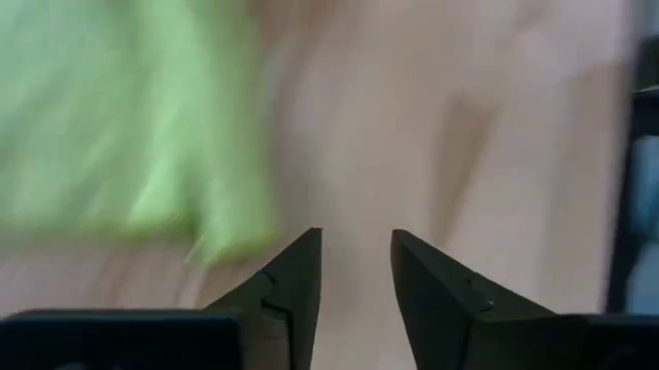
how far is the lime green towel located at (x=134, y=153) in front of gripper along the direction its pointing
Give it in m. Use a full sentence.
The fingertips would draw level with the lime green towel located at (x=134, y=153) after a forward move of 0.037 m.
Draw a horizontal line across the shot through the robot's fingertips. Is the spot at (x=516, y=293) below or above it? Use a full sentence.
The spot at (x=516, y=293) appears below the robot's fingertips in the shot.
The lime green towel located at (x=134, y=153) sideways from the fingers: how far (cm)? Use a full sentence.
Centering the tool tip on the lime green towel located at (x=134, y=153) calls for a sideways translation of 9.2 cm to the left.
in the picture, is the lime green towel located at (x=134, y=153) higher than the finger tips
Yes.
